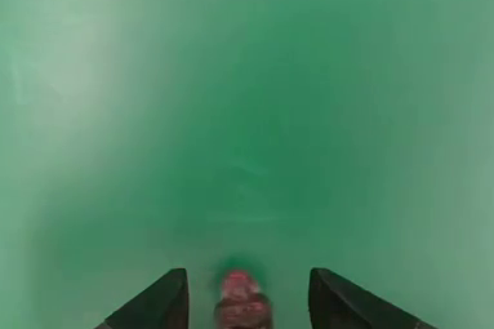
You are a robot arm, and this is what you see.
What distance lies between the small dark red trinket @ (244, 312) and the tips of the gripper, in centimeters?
approx. 0.8cm
